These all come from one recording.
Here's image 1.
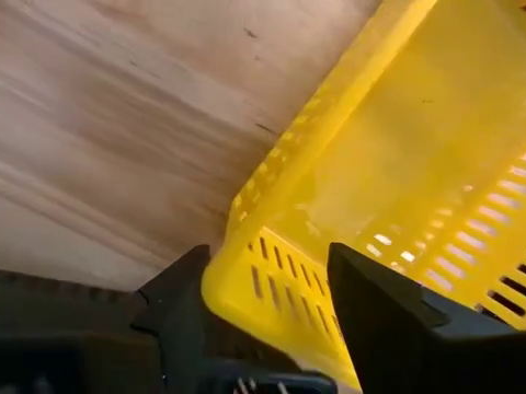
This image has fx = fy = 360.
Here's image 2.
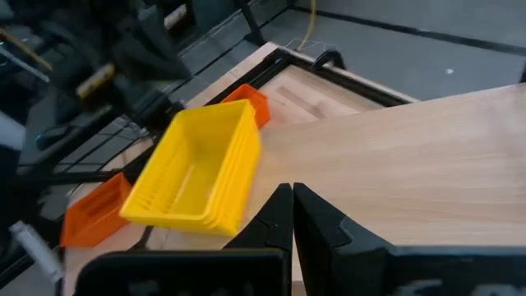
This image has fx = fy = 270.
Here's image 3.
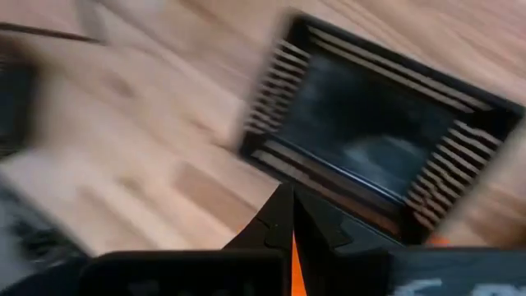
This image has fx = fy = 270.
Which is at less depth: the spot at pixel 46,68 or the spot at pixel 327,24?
the spot at pixel 327,24

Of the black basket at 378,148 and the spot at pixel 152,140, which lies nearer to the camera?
the black basket at 378,148

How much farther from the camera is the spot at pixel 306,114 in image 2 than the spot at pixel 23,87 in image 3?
28.0cm

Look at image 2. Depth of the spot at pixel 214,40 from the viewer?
353.3cm

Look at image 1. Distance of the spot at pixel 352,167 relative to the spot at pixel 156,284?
9.5cm

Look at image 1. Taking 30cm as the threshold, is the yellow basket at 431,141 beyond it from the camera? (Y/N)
N

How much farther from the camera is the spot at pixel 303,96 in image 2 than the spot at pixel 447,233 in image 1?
48.1cm

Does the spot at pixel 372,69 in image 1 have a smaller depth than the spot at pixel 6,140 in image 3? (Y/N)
Y

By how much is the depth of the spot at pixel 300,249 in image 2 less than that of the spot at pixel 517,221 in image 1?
6.5cm

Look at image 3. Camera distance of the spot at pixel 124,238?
36.2cm

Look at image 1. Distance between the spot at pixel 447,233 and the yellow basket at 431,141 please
4.3cm

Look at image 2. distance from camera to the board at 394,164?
27.3cm

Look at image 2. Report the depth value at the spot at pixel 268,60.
79.3cm

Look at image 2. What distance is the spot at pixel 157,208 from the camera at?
31.2cm

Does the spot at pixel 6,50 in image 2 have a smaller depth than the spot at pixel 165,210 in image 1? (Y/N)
N

